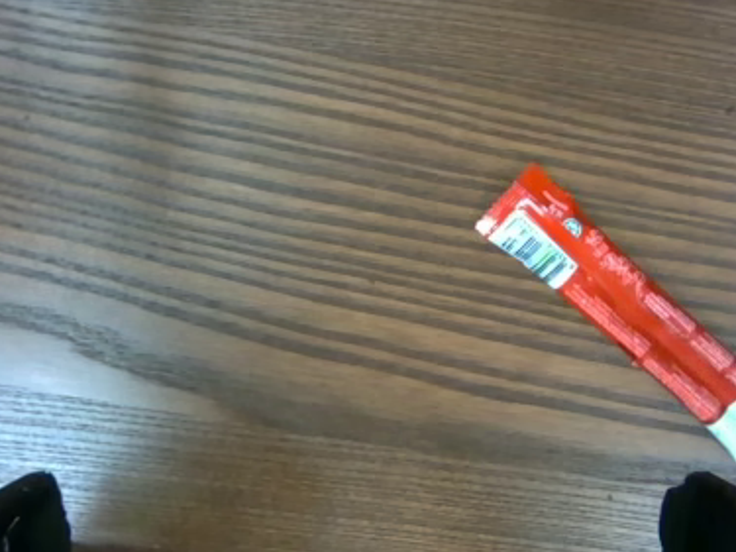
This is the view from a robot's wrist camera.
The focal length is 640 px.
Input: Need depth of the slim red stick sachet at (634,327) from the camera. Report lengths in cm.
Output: 24.4
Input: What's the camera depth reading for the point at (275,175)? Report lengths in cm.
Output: 24.9
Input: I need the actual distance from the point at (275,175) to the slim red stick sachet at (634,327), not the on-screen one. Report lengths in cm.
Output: 15.1
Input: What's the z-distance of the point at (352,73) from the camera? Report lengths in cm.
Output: 24.4
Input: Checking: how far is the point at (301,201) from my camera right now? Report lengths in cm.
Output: 24.9
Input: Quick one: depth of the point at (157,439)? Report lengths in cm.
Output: 26.2
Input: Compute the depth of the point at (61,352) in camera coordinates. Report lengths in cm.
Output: 25.9
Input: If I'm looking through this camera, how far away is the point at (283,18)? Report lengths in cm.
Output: 24.2
